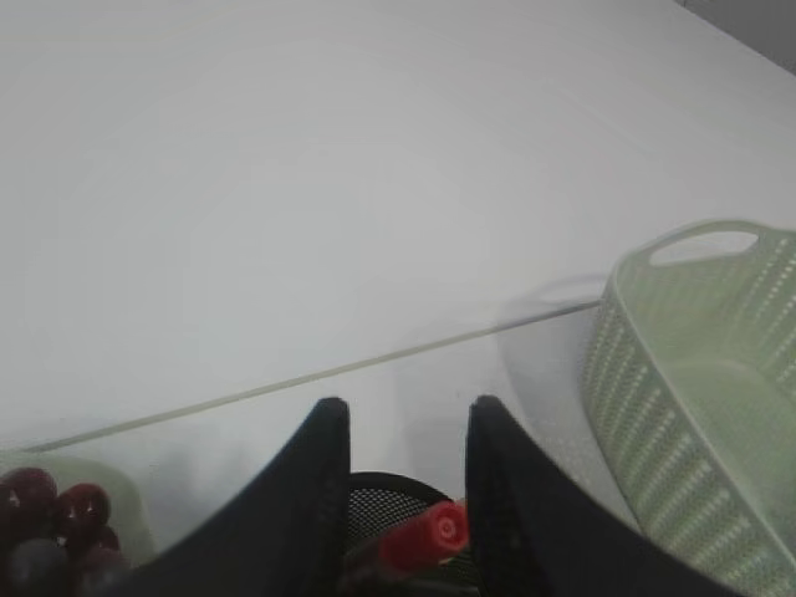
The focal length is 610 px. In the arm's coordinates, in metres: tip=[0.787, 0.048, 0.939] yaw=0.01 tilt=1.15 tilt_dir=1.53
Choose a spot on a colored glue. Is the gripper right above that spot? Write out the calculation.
Colored glue: at (423, 539)
Spot straight below the gripper: (375, 576)
Gap right in the image ≈ 0.011 m
Gap up in the image ≈ 0.003 m
Image right, in the arm's axes = (cos(yaw), sin(yaw)) = (cos(0.01), sin(0.01)) = (1.000, 0.010)
Image up, in the arm's axes = (-sin(yaw), cos(yaw)) = (-0.010, 1.000)
Move = gap right × image right + gap up × image up = 0.011 × (1.000, 0.010) + 0.003 × (-0.010, 1.000) = (0.011, 0.003) m
Target = tip + move = (0.787, 0.048) + (0.011, 0.003) = (0.798, 0.051) m
Length of the move = √(0.011² + 0.003²) = 0.011 m
Lined up (within 0.02 m)? 0.011 < 0.02, so yes
